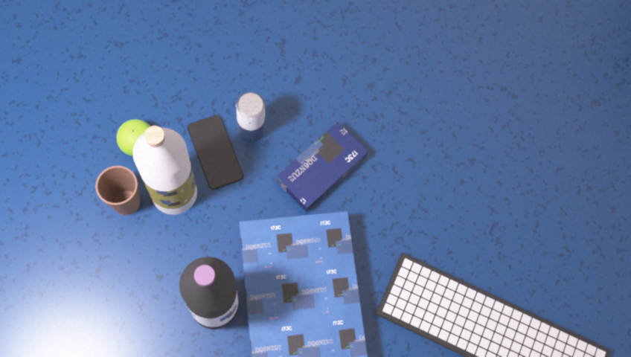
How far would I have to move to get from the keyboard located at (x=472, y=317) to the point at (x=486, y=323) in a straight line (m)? 0.03
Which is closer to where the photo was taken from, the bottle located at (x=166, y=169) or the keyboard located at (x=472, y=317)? bottle
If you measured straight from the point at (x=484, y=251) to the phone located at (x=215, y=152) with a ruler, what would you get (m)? 0.57
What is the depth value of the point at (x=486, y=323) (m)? 1.41
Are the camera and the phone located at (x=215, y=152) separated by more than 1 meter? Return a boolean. true
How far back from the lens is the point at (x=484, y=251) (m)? 1.46
